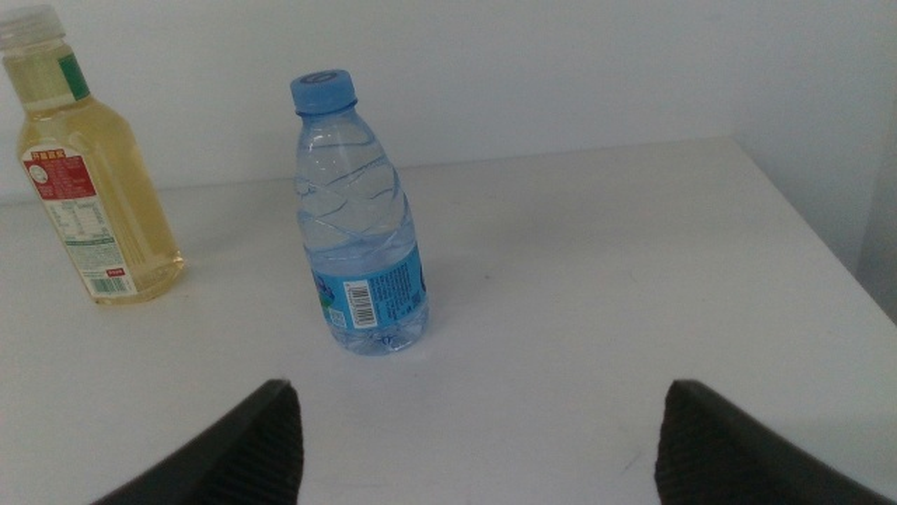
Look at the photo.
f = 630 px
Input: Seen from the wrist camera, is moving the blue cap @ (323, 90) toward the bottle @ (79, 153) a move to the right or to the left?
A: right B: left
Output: B: left
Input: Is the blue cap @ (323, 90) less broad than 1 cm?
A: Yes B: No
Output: B: No
